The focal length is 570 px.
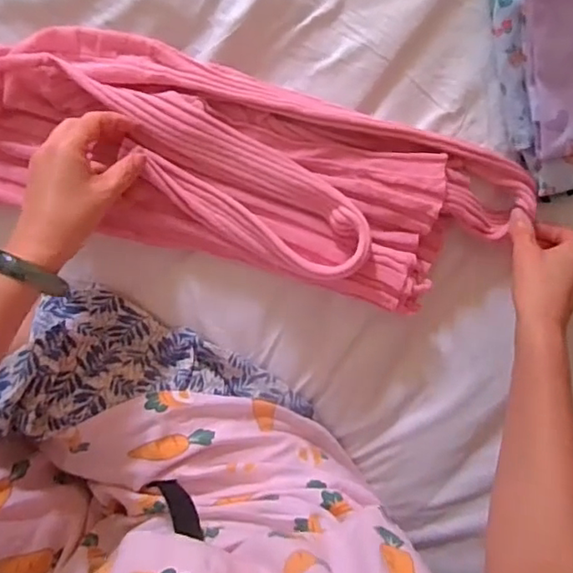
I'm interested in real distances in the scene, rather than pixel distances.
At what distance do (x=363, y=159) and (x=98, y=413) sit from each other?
332mm

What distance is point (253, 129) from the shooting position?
512 millimetres

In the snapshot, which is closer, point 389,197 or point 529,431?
point 529,431

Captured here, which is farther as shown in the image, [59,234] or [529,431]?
[529,431]

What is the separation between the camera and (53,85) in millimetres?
476

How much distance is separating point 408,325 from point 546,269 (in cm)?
14.0

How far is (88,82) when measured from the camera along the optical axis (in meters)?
0.48

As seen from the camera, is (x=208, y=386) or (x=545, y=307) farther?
(x=208, y=386)

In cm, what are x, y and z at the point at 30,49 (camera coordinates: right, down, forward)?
(-22.6, -20.9, 48.4)

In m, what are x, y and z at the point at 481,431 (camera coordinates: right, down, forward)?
(0.198, 0.147, 0.598)

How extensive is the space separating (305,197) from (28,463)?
14.23 inches

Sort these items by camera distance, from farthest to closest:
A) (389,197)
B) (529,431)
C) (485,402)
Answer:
(485,402)
(389,197)
(529,431)

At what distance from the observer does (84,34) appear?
1.605ft

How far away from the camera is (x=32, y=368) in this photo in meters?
0.48

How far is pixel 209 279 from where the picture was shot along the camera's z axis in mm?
553

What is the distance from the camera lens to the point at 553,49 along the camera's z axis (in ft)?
1.65

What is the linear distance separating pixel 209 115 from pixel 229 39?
74mm

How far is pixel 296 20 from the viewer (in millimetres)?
520

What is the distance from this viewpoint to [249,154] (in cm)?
51.4

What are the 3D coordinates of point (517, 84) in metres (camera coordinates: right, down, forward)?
(0.216, -0.189, 0.532)

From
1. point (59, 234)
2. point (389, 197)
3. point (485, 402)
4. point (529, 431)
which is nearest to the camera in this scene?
point (59, 234)

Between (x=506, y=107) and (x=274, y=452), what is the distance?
15.51 inches

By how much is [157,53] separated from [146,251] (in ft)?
0.59
